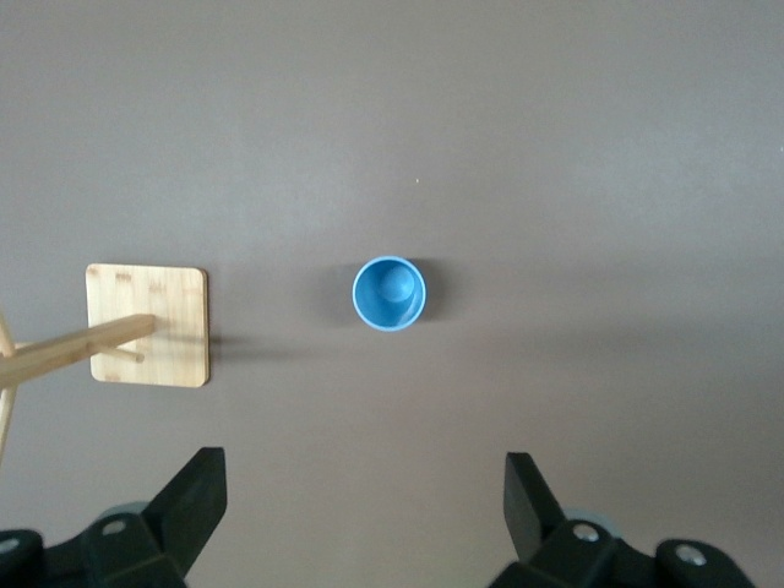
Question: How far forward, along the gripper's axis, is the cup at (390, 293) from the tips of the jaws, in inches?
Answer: 17.7 inches

